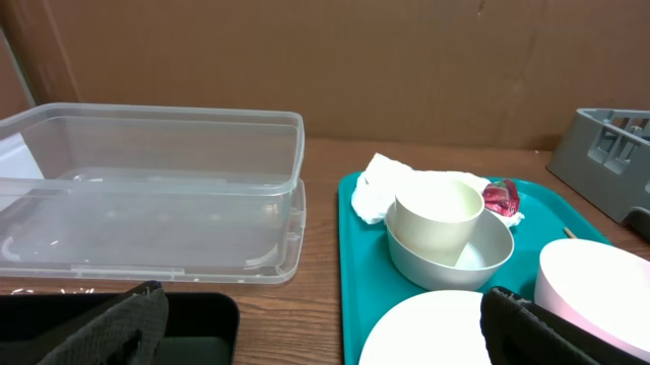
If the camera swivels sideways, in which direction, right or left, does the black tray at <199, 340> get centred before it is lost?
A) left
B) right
A
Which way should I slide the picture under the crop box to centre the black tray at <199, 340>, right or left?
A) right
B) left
A
